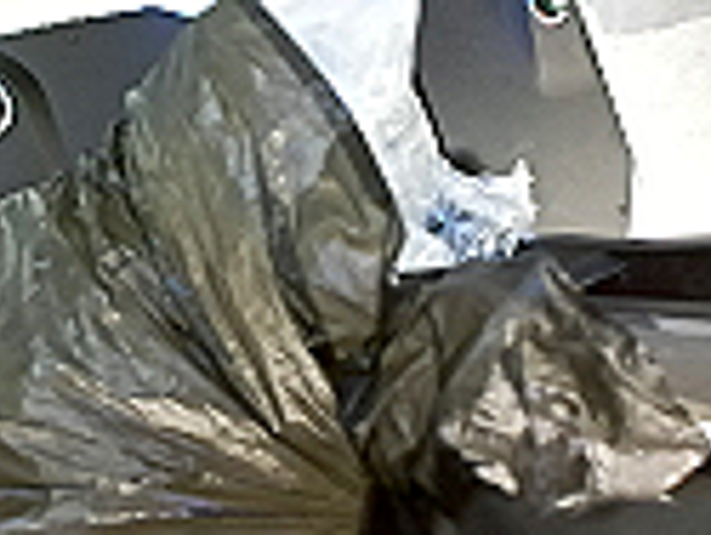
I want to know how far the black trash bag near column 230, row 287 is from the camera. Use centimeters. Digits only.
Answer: 12.7
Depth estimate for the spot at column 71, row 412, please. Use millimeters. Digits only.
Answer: 122
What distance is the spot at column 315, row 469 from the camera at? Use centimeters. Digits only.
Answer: 11.9
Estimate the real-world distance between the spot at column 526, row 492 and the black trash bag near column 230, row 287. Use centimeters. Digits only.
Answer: 8.2
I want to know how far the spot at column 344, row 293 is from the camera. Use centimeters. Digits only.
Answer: 13.0
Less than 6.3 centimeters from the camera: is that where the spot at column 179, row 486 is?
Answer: no
